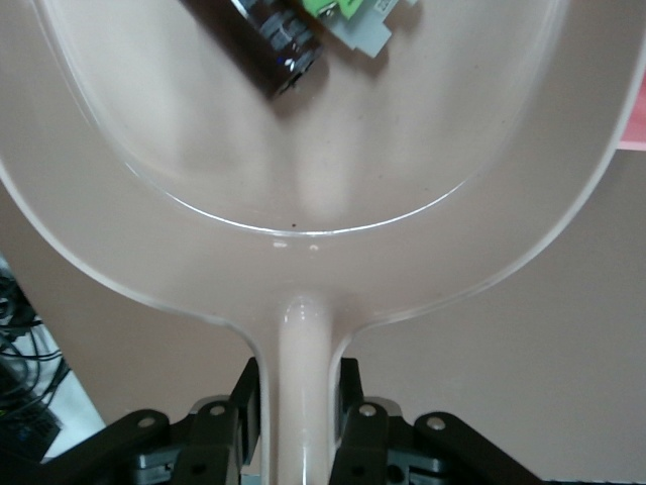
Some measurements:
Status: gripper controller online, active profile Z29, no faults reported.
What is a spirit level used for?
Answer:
Checking whether a surface is level or upright.
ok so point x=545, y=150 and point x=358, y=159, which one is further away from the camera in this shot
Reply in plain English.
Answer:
That would be point x=358, y=159.
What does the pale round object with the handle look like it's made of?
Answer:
It looks like smooth, glossy plastic.
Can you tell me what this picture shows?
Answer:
A black robot gripper is holding the handle of a pale, round, shallow pan-like container with a dark cylinder and a green and white part inside it, above a plain surface.
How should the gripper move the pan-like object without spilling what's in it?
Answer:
Keep a firm hold on the handle and move it slowly while keeping it level.
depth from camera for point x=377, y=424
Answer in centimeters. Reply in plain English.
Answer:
11.0 cm or so.
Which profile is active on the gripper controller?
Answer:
Profile Z29.
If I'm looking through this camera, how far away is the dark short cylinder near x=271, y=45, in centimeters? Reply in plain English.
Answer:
It's about 15.4 cm away.
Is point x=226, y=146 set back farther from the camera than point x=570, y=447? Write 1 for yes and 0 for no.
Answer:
0
